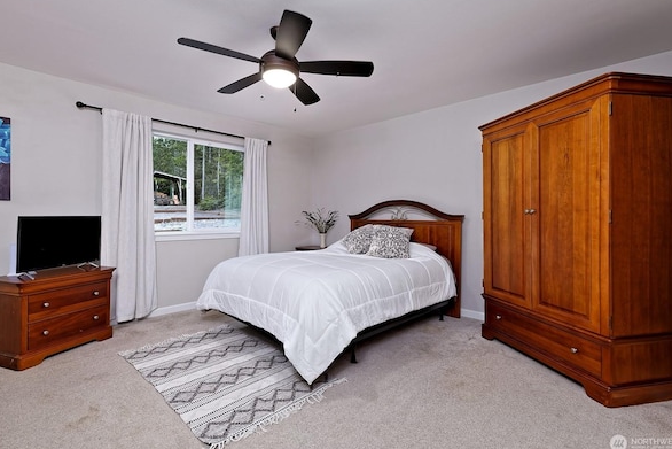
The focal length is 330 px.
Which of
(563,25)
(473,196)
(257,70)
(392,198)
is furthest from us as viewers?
(392,198)

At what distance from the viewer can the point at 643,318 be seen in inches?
86.1

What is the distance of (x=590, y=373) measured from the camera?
7.40 ft

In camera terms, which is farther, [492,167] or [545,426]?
[492,167]

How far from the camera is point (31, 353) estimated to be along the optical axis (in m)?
2.54

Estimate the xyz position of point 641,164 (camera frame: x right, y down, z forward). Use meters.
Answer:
(1.97, -0.39, 2.17)

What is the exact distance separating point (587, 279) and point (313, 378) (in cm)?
196

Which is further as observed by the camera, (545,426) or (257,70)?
(257,70)

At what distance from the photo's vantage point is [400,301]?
293 centimetres

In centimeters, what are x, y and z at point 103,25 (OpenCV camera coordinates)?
(-167, -142, 229)

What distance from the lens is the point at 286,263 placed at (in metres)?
3.02

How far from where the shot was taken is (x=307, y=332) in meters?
2.25

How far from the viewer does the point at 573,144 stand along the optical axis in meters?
2.36

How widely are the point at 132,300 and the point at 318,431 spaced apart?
9.17ft

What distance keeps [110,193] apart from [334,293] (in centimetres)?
275

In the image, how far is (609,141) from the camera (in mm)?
2123

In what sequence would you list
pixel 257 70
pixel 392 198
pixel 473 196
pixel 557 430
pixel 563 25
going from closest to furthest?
pixel 557 430
pixel 563 25
pixel 257 70
pixel 473 196
pixel 392 198

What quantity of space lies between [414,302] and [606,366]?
4.51ft

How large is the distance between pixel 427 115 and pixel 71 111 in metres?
4.02

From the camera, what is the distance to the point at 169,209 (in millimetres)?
4099

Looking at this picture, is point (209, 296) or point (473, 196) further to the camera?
point (473, 196)

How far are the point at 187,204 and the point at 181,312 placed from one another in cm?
136

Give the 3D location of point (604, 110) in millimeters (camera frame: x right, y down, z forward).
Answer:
(1721, -730, 2143)
